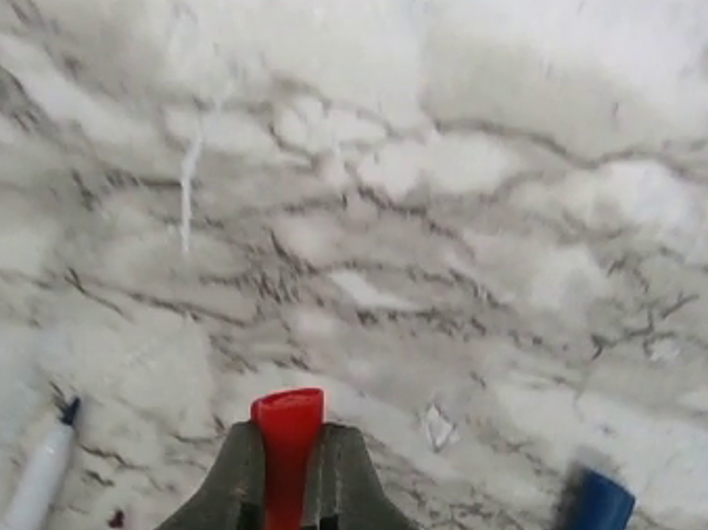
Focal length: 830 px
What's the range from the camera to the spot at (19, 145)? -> 18.4 centimetres
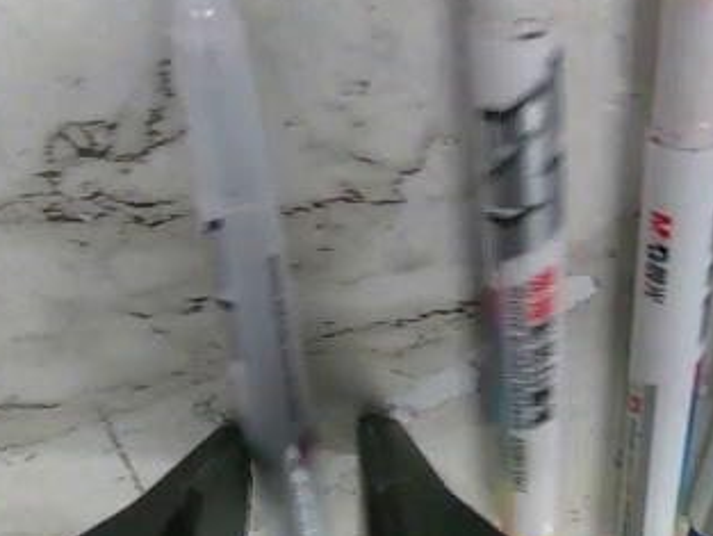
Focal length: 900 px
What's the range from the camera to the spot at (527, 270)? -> 12.0 centimetres
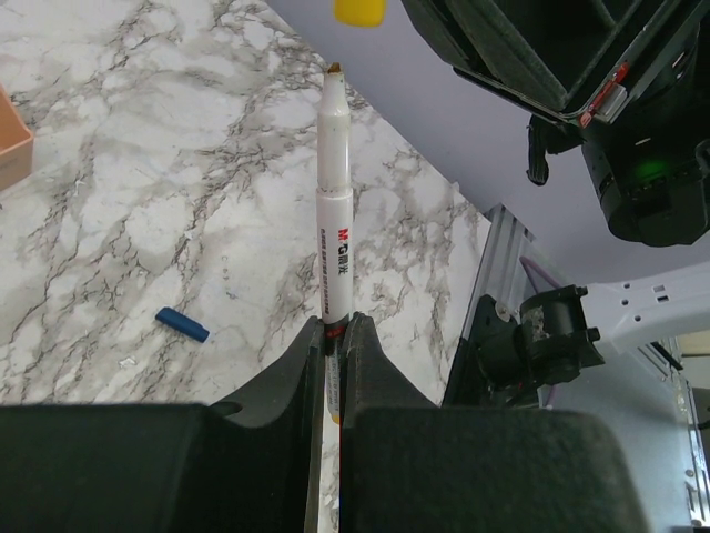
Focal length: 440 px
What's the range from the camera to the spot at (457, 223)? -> 64.3 centimetres
